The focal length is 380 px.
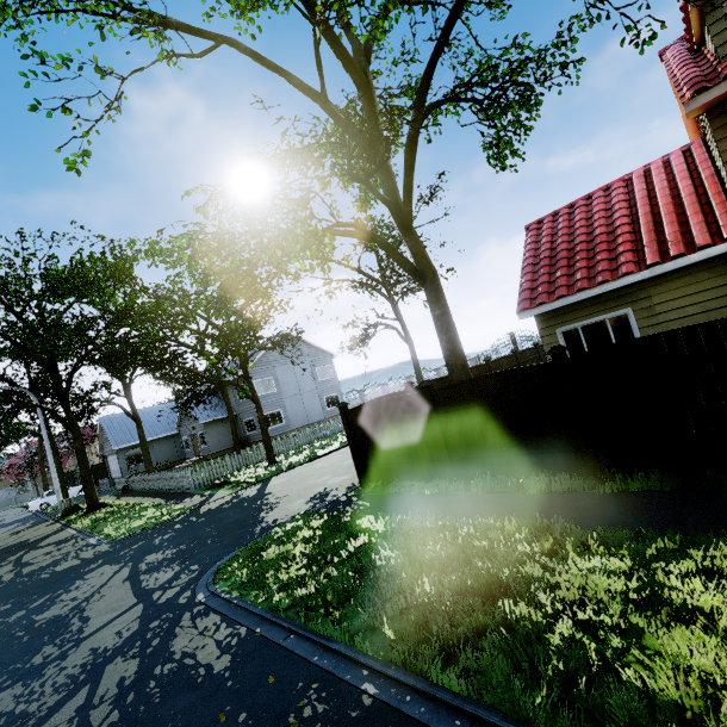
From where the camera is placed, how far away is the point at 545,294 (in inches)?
455

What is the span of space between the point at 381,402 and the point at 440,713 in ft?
21.7

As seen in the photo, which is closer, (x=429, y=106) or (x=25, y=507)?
(x=429, y=106)

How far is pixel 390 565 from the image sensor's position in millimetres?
5236

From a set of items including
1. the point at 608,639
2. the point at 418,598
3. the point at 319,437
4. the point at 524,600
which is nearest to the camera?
the point at 608,639

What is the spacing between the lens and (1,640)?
22.9ft

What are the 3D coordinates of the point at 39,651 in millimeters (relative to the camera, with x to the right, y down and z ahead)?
(-5183, 4617, 6088)

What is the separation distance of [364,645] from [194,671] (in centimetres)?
208

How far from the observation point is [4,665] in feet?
19.5

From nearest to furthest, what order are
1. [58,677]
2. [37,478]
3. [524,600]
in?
[524,600]
[58,677]
[37,478]

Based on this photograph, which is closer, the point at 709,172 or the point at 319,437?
the point at 709,172

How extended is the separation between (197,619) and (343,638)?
9.20 ft

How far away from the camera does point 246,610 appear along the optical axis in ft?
18.1

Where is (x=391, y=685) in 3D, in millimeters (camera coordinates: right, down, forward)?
(253, 2911, 3437)

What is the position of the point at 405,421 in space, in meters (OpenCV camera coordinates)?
(0.99, 1.36, 8.94)

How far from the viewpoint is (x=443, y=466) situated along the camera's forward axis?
8394mm

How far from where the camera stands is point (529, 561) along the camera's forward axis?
4.46 meters

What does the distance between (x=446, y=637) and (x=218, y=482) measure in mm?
17398

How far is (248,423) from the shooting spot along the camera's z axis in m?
33.8

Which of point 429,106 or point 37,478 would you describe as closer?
point 429,106

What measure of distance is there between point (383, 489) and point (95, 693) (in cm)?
632

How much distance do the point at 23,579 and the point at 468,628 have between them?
532 inches

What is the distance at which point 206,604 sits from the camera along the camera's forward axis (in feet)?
19.9
